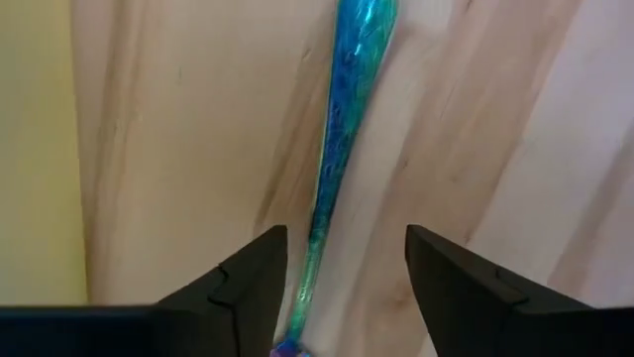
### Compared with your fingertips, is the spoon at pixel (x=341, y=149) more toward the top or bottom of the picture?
top

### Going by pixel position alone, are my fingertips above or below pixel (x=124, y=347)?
above

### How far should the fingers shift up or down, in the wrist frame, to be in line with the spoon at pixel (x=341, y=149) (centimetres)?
2.8 up

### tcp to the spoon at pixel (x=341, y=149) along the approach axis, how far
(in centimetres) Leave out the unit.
1.3

